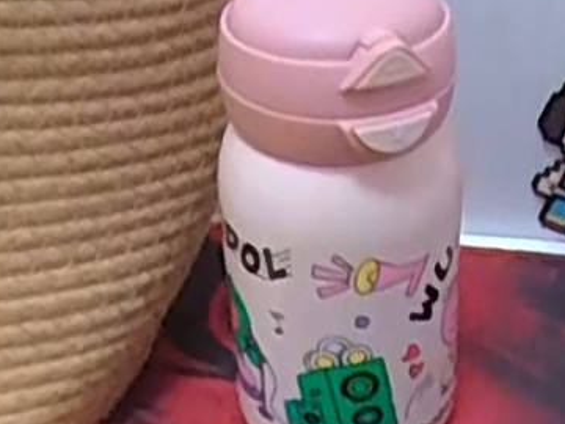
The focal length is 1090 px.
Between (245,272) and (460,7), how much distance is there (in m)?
0.253

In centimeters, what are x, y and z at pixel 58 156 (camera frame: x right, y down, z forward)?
(-7.4, -1.9, 36.7)

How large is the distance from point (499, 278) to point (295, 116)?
0.692 feet

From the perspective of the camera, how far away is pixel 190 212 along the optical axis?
408 mm

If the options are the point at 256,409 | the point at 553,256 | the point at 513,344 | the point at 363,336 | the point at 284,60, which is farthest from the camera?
the point at 553,256

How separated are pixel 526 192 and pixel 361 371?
182mm

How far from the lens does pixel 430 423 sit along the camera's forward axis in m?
0.403

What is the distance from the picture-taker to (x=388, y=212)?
0.344 meters

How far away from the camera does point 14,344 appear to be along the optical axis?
0.387 metres

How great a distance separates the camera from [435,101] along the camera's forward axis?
329mm

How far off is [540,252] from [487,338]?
9.2cm

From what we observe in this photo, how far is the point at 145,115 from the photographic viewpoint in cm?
37.6

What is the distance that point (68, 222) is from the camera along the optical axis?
1.244 ft

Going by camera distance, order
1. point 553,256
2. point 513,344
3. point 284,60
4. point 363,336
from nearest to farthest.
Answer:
point 284,60, point 363,336, point 513,344, point 553,256

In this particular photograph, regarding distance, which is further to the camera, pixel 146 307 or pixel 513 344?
pixel 513 344

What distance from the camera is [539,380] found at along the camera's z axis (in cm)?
45.0

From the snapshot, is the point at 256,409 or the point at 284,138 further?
the point at 256,409

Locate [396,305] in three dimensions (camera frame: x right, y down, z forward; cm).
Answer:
(3.8, 3.1, 36.2)

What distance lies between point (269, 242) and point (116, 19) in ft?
0.288

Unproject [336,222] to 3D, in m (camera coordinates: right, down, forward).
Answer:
(0.017, 0.003, 0.343)

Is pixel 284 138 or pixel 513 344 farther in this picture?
pixel 513 344

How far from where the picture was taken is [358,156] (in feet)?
1.077

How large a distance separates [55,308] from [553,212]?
25.3 centimetres
